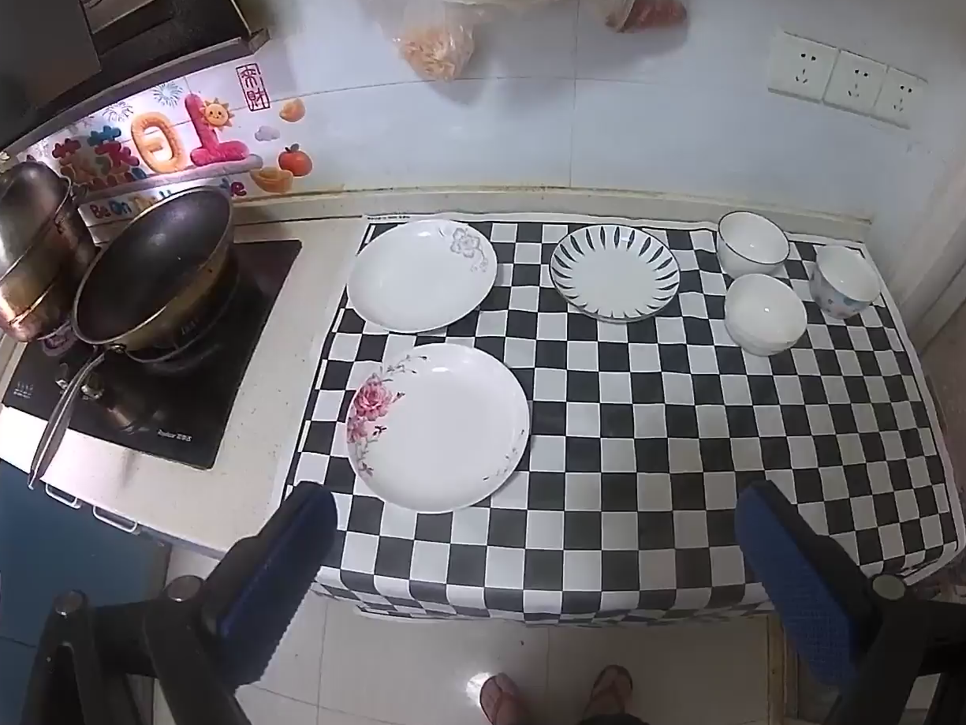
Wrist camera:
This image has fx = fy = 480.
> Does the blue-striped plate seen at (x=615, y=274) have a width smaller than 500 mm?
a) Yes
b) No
a) Yes
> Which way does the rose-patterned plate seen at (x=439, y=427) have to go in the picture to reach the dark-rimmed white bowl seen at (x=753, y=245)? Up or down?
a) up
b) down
a) up
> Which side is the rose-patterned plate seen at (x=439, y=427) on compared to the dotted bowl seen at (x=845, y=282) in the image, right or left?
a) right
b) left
b) left
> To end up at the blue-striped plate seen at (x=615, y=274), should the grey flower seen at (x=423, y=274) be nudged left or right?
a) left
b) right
b) right
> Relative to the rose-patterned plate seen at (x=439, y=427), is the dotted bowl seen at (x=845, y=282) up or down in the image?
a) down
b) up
b) up
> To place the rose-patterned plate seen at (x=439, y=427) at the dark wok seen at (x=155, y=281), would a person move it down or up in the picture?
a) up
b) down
a) up
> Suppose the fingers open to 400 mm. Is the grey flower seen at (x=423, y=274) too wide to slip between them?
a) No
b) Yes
a) No
